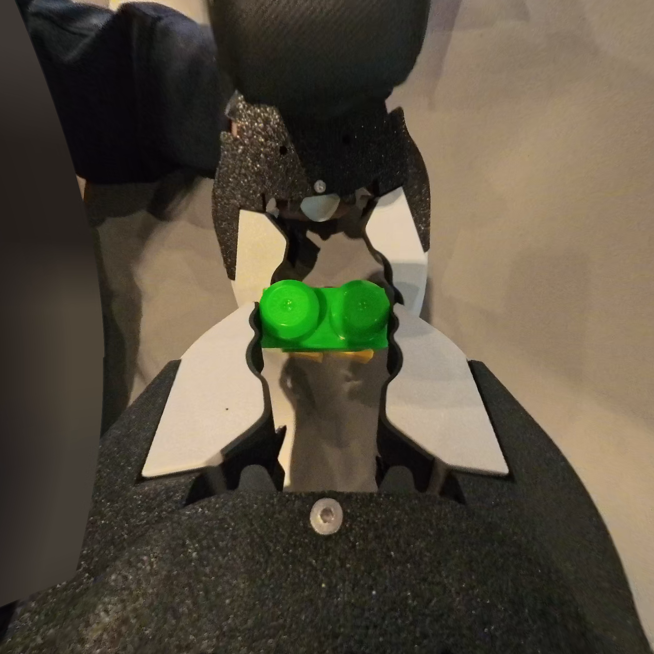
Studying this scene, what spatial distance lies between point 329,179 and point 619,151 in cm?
26.7

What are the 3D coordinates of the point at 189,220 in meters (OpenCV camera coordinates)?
(-0.115, -0.089, 0.230)

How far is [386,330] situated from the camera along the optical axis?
0.131m

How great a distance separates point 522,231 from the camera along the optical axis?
0.216m

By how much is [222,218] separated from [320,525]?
143mm

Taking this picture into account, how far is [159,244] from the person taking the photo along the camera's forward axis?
22.6 centimetres

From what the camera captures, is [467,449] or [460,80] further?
[460,80]

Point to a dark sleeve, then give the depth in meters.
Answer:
[134,88], 0.192 meters

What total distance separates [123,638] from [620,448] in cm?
26.3

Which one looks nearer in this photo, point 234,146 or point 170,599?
point 170,599

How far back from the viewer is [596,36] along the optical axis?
0.255 meters

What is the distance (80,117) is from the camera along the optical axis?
0.193 meters

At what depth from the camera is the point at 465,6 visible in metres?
0.270

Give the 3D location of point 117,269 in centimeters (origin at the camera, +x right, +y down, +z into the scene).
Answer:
(-17.0, -4.7, 22.2)

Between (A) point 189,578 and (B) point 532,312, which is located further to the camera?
(B) point 532,312

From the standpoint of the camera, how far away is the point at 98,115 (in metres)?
0.196

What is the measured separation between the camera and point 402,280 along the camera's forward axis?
0.168 meters

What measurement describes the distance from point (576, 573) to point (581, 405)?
0.193m
